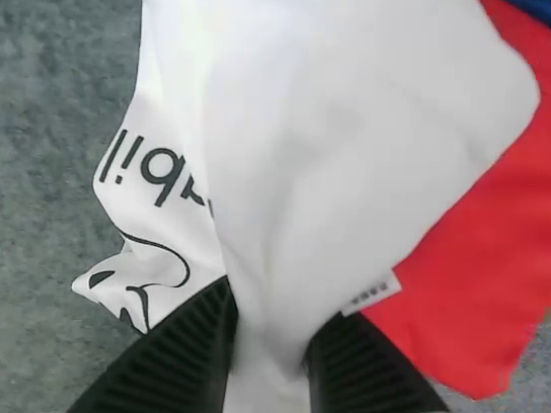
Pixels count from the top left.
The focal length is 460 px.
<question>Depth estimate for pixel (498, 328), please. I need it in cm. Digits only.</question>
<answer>22.8</answer>
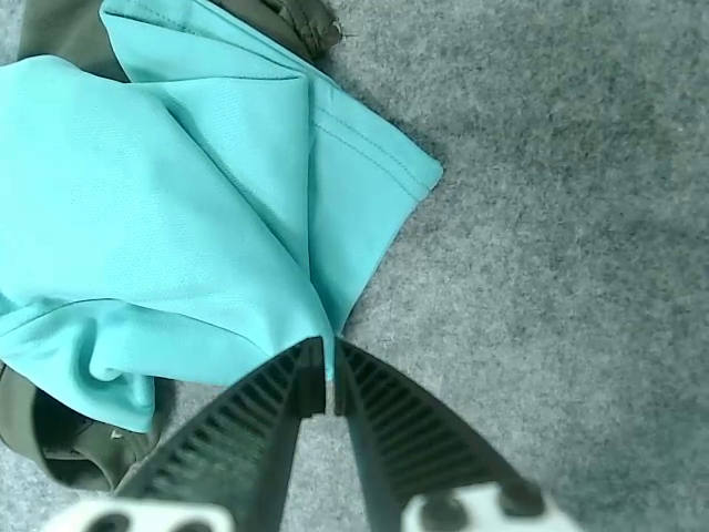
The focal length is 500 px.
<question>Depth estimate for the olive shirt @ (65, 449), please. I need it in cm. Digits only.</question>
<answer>19.4</answer>
